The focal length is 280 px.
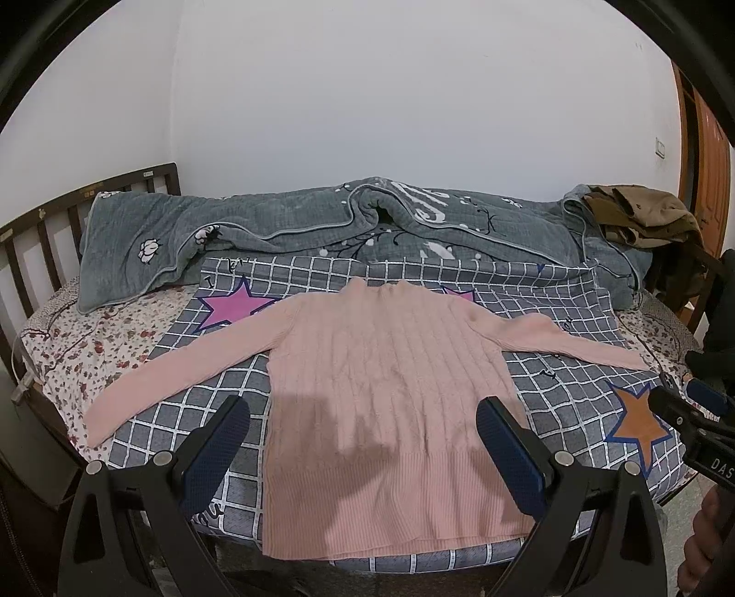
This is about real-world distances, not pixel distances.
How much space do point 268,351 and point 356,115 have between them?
87.1 cm

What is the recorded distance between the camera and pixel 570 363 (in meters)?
0.396

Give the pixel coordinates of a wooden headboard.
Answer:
[49,256]

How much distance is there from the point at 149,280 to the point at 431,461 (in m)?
0.734

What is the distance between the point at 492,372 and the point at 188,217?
80.8cm

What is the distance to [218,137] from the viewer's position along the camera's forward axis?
33.33 inches

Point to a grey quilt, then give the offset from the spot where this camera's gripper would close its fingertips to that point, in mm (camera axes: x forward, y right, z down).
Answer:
(322,225), offset (515, -98, -259)

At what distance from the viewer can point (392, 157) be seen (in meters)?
0.886

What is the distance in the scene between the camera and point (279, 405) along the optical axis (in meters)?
0.331

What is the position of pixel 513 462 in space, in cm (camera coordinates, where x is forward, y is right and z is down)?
(7.6, 5.0, 4.7)

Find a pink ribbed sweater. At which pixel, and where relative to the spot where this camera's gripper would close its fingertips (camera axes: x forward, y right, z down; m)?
[391,391], offset (0.224, 0.036, 0.057)

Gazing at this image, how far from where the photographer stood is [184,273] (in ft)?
1.989

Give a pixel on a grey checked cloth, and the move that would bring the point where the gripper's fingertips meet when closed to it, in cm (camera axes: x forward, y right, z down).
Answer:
(574,395), offset (19.7, 31.9, 8.0)

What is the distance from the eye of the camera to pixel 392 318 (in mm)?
508

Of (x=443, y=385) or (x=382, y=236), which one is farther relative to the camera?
(x=382, y=236)

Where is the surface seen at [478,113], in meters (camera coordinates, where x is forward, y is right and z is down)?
(0.759, 0.416, -0.745)

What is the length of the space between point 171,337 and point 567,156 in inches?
55.70

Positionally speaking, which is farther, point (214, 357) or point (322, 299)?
point (322, 299)

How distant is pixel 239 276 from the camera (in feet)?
1.905

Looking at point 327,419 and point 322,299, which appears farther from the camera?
point 322,299

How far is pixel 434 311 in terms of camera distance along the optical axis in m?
0.534
